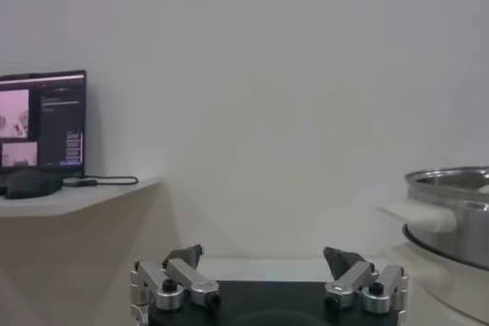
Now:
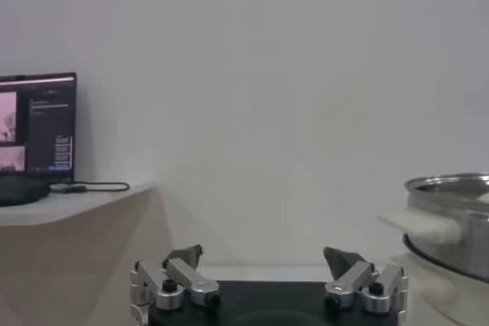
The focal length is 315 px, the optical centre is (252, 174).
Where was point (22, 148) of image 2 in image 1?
[34, 144]
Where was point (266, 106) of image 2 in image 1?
[271, 101]
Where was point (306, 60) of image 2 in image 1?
[310, 56]
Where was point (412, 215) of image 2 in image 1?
[410, 206]
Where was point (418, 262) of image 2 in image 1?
[417, 251]
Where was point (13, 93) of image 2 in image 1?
[26, 91]
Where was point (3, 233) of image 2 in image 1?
[17, 226]
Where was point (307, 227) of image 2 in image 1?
[311, 220]
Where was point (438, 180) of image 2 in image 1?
[438, 173]
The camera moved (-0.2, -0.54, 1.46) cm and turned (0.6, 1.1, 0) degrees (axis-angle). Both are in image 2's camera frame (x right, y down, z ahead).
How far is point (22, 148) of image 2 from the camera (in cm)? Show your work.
In image 1: (34, 144)
Lens distortion: small
With the camera's turn undone = (34, 144) rotated by (-0.6, -1.1, 0) degrees = (25, 147)
Parallax in x = 25 - 22 = 3 px, too small to triangulate
Depth by eye: about 72.1 cm
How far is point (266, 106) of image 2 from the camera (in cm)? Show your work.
In image 1: (271, 101)
Lens distortion: small
With the camera's turn undone = (271, 101) rotated by (-0.6, -1.1, 0) degrees = (265, 105)
Parallax in x = 265 - 266 = -1 px, too small to triangulate
Depth by eye: about 69.3 cm
